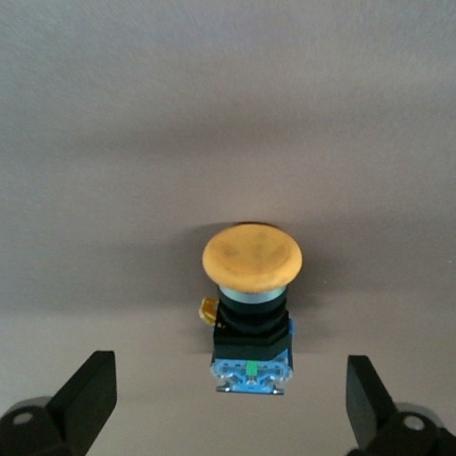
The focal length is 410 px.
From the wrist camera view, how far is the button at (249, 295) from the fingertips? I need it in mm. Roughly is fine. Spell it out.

Thirty-seven millimetres

